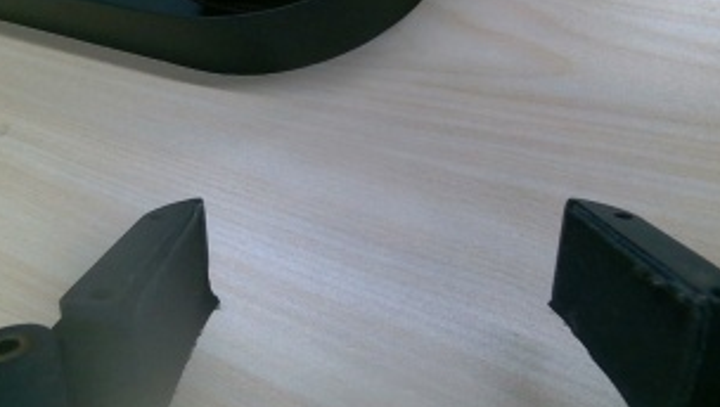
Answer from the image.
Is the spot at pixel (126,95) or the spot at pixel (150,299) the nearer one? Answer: the spot at pixel (150,299)
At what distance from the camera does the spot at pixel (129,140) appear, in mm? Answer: 193 mm
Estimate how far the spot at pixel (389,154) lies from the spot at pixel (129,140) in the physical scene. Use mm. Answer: 101 mm
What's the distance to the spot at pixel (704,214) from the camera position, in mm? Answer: 150 mm
